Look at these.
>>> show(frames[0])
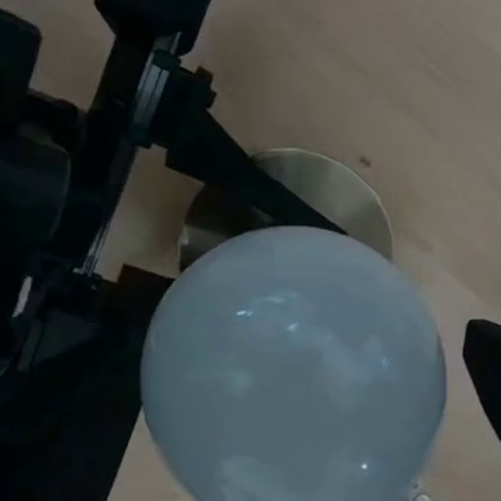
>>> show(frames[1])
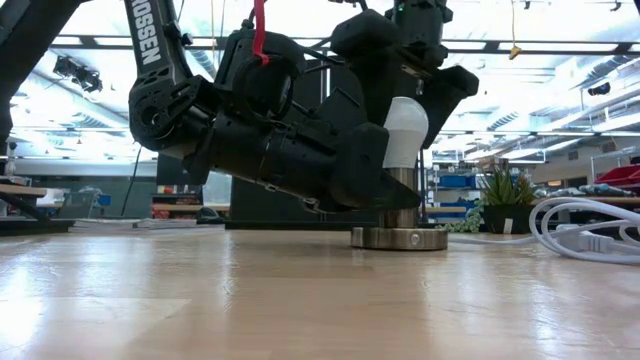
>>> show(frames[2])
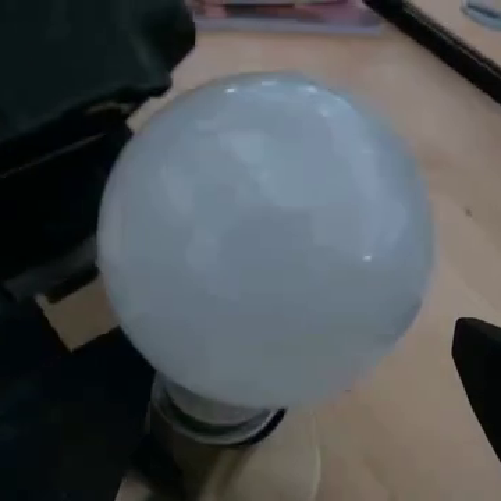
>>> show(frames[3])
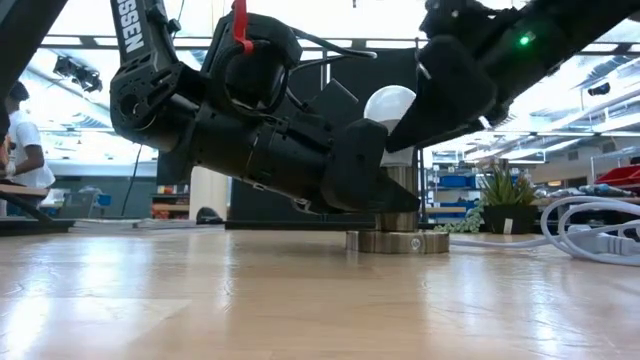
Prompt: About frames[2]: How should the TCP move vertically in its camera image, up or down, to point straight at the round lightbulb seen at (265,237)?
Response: Up.

